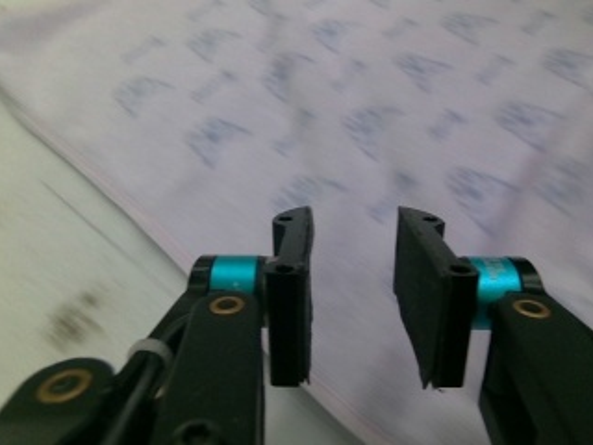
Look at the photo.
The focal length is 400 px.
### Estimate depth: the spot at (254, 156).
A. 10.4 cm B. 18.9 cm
B

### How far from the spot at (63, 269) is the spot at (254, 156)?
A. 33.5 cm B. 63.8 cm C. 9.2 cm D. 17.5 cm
C

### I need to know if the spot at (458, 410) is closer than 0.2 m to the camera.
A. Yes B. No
A

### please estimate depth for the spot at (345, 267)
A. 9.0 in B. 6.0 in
B

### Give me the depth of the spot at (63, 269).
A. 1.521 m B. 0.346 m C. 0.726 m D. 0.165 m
D

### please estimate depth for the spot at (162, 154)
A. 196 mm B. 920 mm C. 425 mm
A

